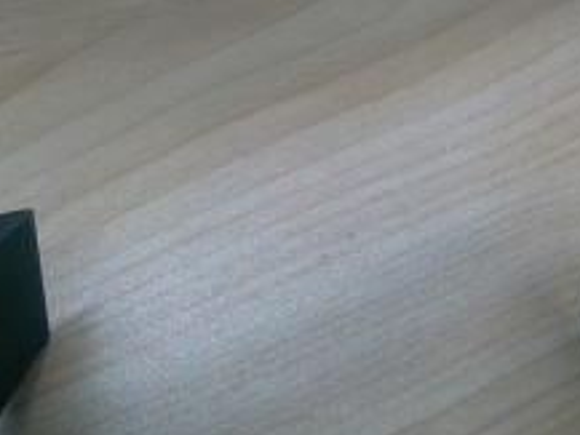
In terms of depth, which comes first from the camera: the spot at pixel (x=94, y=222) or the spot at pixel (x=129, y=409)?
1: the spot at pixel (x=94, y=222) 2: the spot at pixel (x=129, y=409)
2

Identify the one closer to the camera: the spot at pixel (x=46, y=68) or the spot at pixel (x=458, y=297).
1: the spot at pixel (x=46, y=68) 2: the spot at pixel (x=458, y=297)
2

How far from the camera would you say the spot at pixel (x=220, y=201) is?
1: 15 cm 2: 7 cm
1

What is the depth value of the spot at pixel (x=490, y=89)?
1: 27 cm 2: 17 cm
2

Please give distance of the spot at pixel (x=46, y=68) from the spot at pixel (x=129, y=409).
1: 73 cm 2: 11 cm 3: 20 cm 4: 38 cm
2

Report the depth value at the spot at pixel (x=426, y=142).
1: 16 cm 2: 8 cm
1

